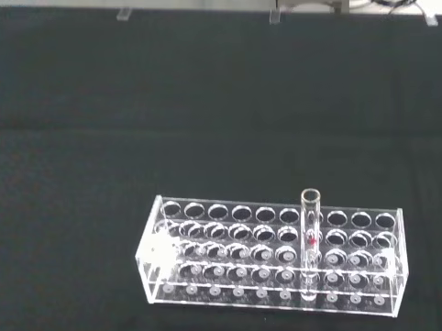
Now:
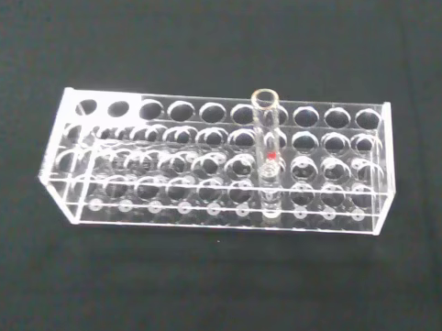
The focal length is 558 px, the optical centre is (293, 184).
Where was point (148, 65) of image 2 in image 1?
[210, 184]
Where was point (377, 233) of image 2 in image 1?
[395, 315]
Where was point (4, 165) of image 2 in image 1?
[96, 257]
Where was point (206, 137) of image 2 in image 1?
[259, 234]
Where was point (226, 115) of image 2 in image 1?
[275, 216]
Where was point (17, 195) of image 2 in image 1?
[106, 280]
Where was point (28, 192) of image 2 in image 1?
[115, 278]
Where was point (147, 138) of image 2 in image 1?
[214, 234]
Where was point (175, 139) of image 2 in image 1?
[235, 235]
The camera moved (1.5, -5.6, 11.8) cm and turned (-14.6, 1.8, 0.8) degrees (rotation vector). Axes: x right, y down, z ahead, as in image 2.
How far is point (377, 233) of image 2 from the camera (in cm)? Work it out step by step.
Match in image 1: (395, 315)
Lens distortion: small
With the camera's turn undone = (395, 315) rotated by (14.6, -1.8, -0.8) degrees = (375, 169)
Disparity in y = 169 − 233 = -64 px
Pixels from centre = 169 − 184 = -15 px
Depth = (focal length × move down − pixels from centre × move ahead) ÷ disparity = (558 × (-5.6) − (-15) × 11.8) ÷ (-64) = (-3124.8 − (-177)) ÷ (-64) = -2947.8 ÷ (-64) = 46.1 cm
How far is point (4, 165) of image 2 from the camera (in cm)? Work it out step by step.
Match in image 1: (96, 257)
Lens distortion: small
With the camera's turn undone = (96, 257) rotated by (14.6, -1.8, -0.8) degrees = (76, 117)
Disparity in x = 76 − 4 = 72 px
Pixels from centre = 76 − 293 = -217 px
Depth = (focal length × move right − pixels from centre × move ahead) ÷ disparity = (558 × 1.5 − (-217) × 11.8) ÷ 72 = (837 − (-2560.6)) ÷ 72 = 3397.6 ÷ 72 = 47.2 cm
